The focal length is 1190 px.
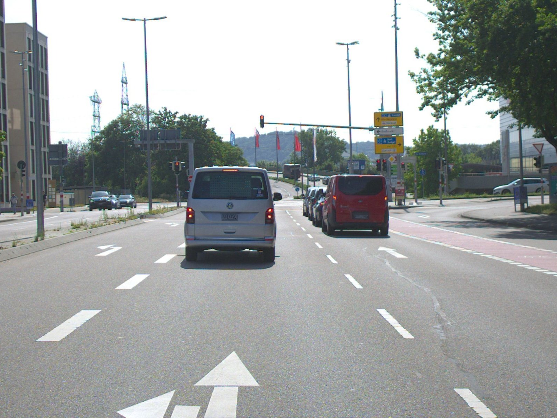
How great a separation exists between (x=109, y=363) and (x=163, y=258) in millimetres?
14373

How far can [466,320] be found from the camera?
45.2 feet

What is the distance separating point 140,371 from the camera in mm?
9774

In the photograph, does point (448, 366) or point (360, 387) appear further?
point (448, 366)

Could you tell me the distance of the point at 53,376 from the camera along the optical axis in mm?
9483

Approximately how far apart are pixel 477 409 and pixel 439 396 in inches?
19.5

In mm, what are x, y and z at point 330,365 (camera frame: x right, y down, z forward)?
(445, 1329, 10234)

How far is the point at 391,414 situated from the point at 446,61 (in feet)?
156

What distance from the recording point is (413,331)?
12706 mm

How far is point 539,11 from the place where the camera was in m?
43.0

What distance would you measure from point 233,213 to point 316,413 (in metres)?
15.6

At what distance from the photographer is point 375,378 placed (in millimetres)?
9548

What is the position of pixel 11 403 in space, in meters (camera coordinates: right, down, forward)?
(-1.85, 1.34, 8.27)

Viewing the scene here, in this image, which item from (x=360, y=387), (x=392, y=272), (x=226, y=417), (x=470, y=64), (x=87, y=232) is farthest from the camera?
(x=470, y=64)

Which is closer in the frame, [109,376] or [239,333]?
[109,376]

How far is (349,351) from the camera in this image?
36.1 ft

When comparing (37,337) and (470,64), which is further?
(470,64)

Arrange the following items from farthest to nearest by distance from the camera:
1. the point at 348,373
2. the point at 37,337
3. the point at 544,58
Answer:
the point at 544,58 → the point at 37,337 → the point at 348,373

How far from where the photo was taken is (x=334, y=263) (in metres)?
23.5

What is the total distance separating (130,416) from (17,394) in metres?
1.15

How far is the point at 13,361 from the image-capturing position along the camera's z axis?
10.3m

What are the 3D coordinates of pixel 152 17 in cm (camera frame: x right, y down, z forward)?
(-658, -988, 6209)

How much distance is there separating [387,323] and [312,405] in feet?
17.1
